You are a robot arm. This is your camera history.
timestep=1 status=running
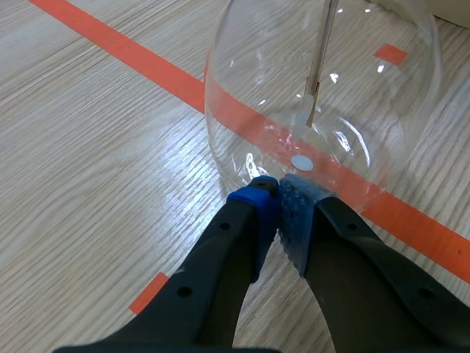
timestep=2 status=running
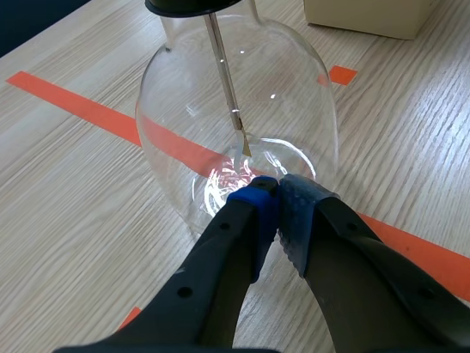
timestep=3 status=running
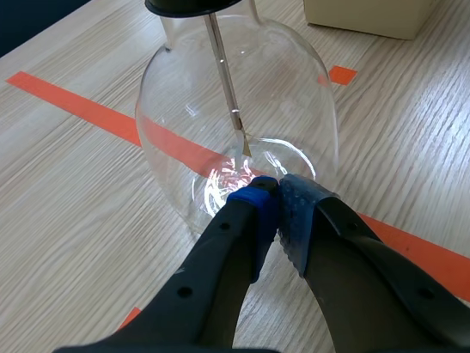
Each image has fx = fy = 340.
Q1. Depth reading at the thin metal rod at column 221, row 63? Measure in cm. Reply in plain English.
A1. The thin metal rod at column 221, row 63 sits about 11.6 centimeters away.

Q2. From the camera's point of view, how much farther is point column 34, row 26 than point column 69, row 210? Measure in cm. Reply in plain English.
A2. It's 24.2 centimeters farther away.

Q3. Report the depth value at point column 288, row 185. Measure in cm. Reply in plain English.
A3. 11.7 centimeters, roughly.

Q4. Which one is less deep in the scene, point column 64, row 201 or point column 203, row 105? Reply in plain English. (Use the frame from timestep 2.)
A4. Point column 203, row 105 is closer.

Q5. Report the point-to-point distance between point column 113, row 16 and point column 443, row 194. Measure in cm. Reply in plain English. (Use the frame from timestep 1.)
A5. ~26.0 centimeters

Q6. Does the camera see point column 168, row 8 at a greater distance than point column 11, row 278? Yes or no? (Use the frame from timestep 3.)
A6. No.

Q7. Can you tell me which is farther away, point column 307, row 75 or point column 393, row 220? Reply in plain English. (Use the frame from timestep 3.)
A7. It's point column 393, row 220.

